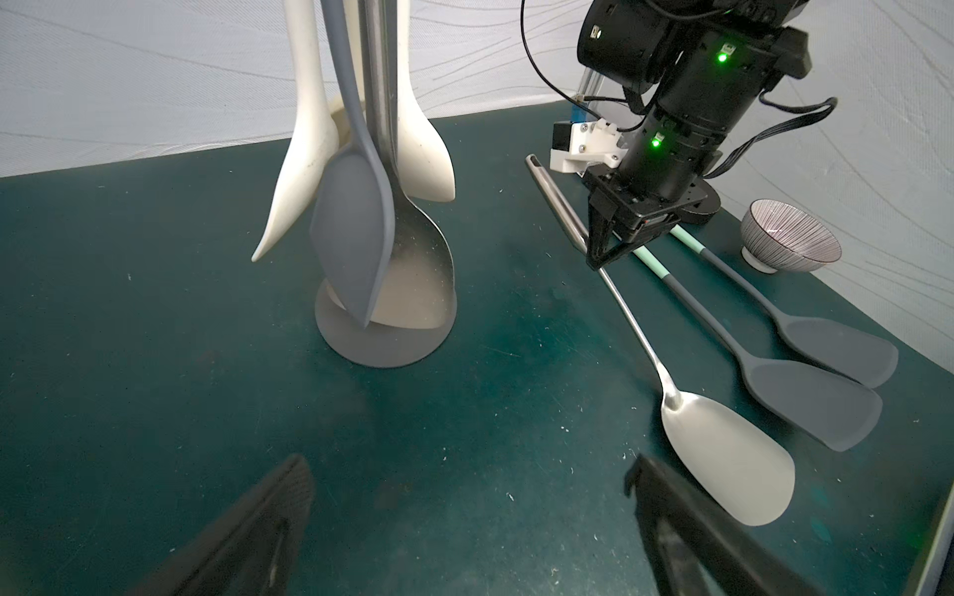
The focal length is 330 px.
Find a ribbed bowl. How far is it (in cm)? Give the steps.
Location: (793, 234)
Endpoints: (742, 237), (832, 233)
Size in the image = sqrt((832 - 742)**2 + (237 - 233)**2) = 90 px
True size ~ 11.7 cm
Depth = focal length * true size / size in the image = 330 * 11.7 / 90 = 42.9 cm
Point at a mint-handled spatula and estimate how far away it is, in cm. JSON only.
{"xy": [842, 348], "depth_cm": 36.0}
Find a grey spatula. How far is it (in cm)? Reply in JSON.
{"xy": [816, 398], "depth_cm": 31.2}
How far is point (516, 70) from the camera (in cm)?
61.7
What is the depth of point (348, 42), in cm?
14.9
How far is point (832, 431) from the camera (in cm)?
28.5
